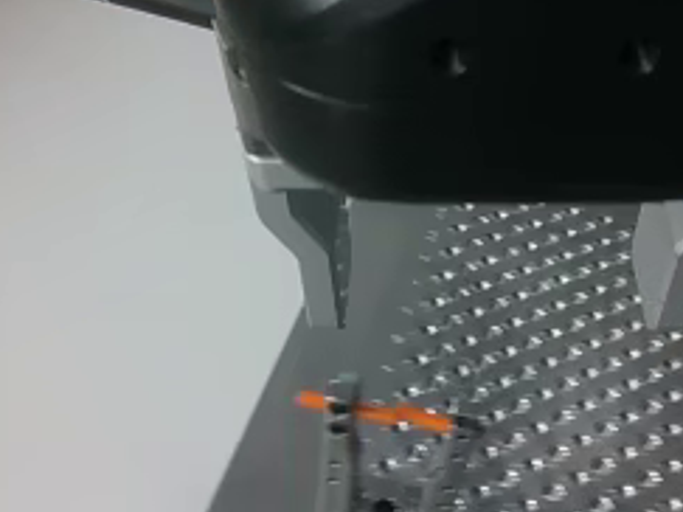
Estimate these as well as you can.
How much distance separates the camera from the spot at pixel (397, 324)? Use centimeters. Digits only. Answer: 41.5
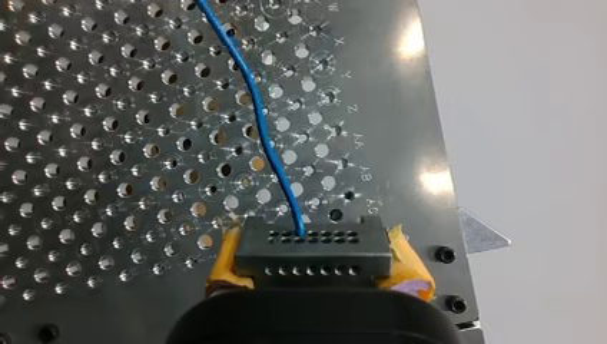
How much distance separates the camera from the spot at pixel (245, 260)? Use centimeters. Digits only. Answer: 11.0
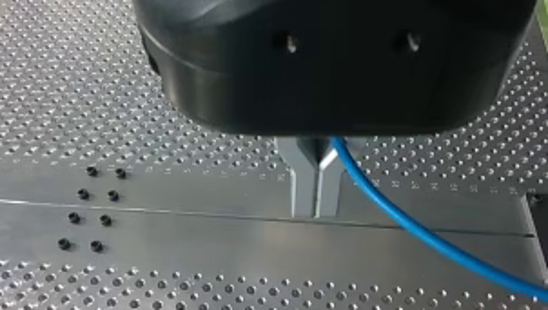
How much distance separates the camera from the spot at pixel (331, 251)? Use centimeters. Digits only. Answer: 51.6
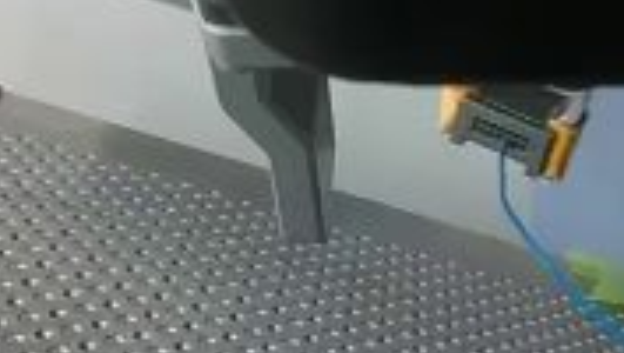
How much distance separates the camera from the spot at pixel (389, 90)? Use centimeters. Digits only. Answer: 120.0
